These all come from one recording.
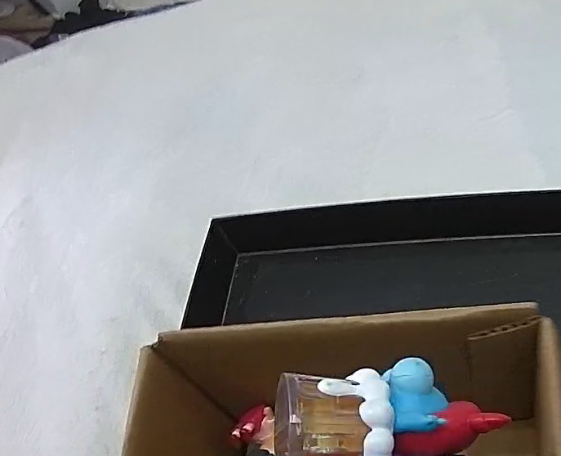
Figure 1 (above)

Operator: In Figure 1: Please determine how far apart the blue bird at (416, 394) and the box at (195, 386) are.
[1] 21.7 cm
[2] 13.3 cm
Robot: [2]
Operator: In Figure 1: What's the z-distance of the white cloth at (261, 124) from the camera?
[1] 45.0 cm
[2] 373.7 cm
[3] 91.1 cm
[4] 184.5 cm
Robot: [1]
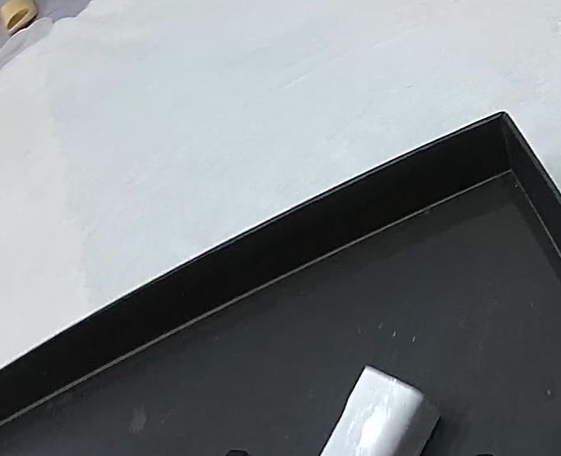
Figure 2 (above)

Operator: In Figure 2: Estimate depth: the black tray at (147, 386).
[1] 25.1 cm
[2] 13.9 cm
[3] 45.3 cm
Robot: [1]
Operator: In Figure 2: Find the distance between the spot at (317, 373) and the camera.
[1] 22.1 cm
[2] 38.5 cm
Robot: [1]
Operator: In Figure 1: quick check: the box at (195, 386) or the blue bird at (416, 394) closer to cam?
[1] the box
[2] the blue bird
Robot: [2]
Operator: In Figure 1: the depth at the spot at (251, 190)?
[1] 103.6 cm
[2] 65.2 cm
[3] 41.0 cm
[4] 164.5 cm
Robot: [3]
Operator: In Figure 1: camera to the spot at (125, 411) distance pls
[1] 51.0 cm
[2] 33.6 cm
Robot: [2]
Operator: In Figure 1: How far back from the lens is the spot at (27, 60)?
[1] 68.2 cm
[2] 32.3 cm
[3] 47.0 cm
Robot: [1]
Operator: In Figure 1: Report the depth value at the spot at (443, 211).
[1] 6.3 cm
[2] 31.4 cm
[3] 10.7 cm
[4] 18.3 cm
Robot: [2]
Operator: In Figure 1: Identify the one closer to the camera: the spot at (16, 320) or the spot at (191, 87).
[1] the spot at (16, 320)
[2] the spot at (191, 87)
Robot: [1]
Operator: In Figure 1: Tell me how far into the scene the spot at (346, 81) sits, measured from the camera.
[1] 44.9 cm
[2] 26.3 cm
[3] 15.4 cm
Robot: [1]
